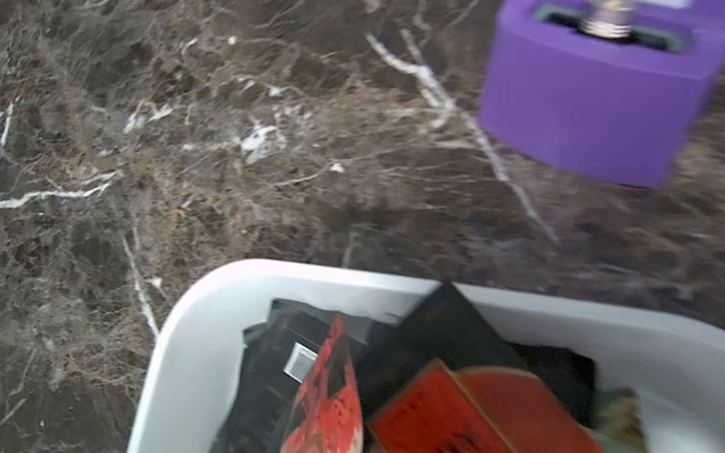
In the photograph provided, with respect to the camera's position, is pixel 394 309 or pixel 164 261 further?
pixel 164 261

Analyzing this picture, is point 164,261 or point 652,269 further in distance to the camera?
point 164,261

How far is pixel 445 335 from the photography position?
0.517ft

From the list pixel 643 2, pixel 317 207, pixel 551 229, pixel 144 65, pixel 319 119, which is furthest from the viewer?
pixel 144 65

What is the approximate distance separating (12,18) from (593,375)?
1.816 ft

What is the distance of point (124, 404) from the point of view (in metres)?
0.26

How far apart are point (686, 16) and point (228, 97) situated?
9.87 inches

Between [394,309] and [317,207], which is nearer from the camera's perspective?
[394,309]

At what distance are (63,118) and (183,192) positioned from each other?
0.15m

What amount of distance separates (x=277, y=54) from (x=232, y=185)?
0.301 ft

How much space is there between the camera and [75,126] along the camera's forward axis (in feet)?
1.15

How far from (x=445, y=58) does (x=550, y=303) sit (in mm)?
168

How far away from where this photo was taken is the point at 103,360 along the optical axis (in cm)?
27.2

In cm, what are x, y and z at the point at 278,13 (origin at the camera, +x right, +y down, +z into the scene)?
(-6.1, -13.7, 32.4)

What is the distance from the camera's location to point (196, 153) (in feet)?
1.00

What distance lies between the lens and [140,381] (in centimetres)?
25.9

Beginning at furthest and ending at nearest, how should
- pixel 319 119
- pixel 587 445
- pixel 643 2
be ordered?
pixel 319 119 → pixel 643 2 → pixel 587 445

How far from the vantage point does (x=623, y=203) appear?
223mm

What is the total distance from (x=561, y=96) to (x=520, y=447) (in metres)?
0.14

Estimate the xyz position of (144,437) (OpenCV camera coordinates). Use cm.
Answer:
(-9.9, 8.9, 17.7)

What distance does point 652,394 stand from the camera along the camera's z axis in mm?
181

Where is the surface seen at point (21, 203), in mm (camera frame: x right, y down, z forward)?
(-284, -17, 341)

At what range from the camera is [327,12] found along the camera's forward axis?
12.28 inches
